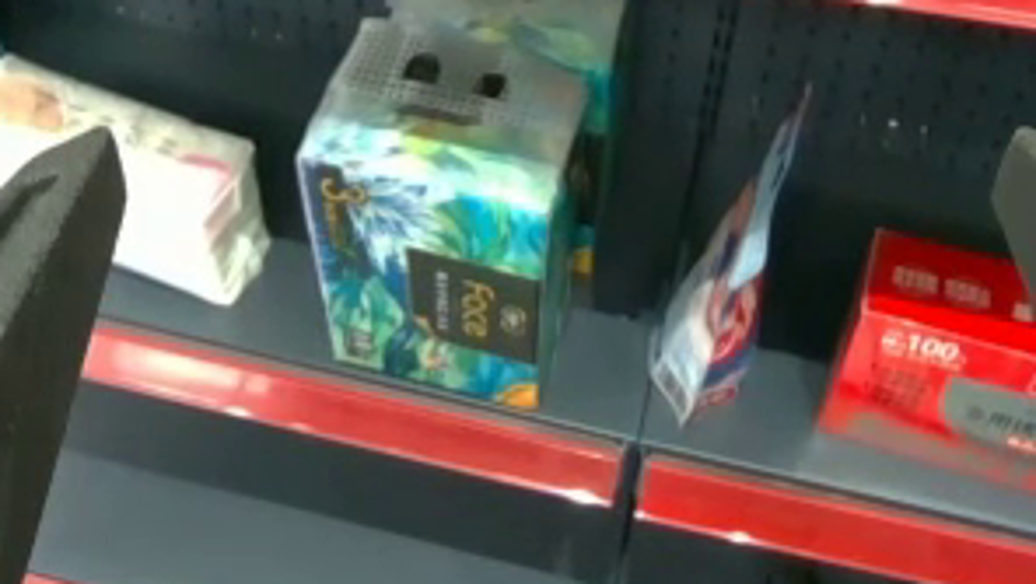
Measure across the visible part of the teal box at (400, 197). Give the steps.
Real size ≈ 14.1 cm
Endpoints: (297, 170), (568, 241)
Size in pixels = √((568 − 297)² + (241 − 170)²) = 280 px
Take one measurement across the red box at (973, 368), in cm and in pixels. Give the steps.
Real size ≈ 10.7 cm
Endpoints: (960, 443), (993, 257)
Size in pixels = √((993 − 960)² + (443 − 257)²) = 189 px
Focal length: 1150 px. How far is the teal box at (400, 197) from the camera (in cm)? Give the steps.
Distance from the camera = focal length × real size / size in pixels = 1150 × 14.1 / 280 = 57.9 cm
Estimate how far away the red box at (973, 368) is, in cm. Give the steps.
Distance from the camera = focal length × real size / size in pixels = 1150 × 10.7 / 189 = 65.1 cm
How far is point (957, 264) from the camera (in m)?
0.62
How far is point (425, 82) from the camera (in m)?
0.59
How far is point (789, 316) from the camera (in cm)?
74.0
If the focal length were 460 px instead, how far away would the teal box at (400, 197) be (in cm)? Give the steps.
Distance from the camera = focal length × real size / size in pixels = 460 × 14.1 / 280 = 23.2 cm
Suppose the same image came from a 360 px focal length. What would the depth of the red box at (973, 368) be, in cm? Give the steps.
Distance from the camera = focal length × real size / size in pixels = 360 × 10.7 / 189 = 20.4 cm
